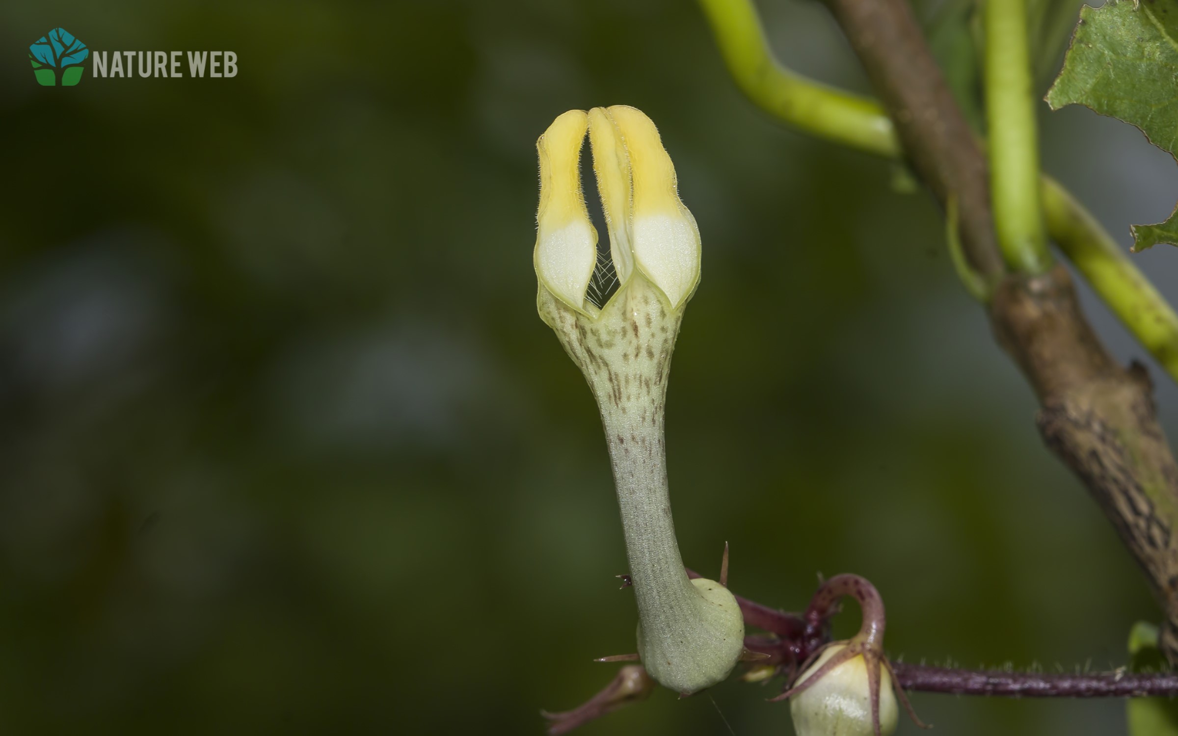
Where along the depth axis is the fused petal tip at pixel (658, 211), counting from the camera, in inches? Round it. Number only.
4
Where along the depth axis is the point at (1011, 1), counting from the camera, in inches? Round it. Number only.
4
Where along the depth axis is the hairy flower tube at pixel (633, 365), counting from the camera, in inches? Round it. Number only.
4
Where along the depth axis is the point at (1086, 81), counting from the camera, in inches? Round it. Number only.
4
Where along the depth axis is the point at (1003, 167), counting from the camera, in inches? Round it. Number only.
4
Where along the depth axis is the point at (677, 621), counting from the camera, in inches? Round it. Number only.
3
